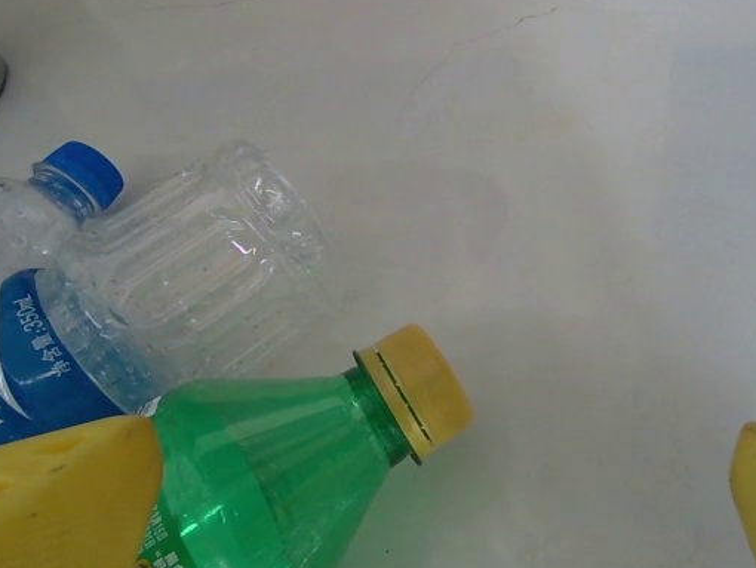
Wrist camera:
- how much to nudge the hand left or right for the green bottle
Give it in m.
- 0.035 m to the left
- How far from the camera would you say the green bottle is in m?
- 0.121 m
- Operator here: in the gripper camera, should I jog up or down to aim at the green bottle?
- Down
